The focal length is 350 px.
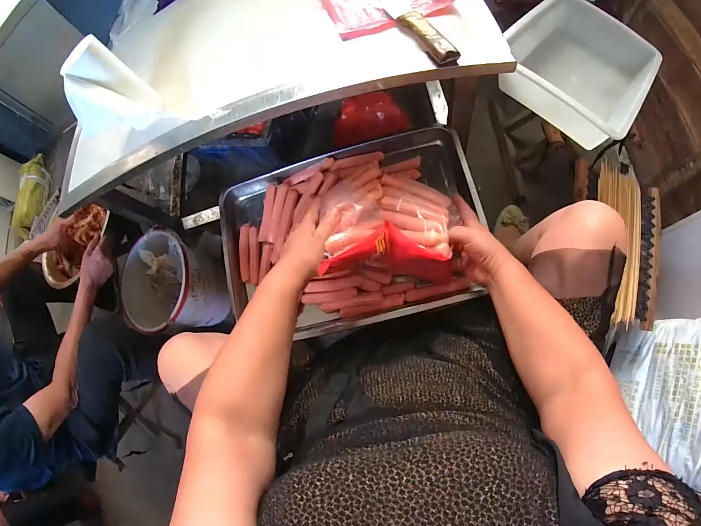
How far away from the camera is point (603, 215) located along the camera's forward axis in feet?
1.186

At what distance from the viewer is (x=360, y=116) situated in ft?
2.517

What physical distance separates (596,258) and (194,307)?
82.4cm

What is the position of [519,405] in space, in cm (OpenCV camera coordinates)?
(21.0, 18.2, 37.6)

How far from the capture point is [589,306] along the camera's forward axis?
14.05 inches

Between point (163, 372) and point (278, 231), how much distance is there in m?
0.328

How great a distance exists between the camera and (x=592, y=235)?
35.4cm

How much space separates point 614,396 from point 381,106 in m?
0.732

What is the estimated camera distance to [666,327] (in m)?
0.516

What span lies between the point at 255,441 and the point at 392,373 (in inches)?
8.18

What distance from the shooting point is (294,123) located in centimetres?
94.9

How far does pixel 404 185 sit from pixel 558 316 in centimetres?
30.2

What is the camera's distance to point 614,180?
1.838 ft

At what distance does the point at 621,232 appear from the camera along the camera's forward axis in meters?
0.350

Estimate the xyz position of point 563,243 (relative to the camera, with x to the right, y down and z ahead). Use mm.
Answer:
(268, -28, 381)

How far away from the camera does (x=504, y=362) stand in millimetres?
416

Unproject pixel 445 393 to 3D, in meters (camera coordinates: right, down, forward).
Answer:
(0.107, 0.151, 0.371)
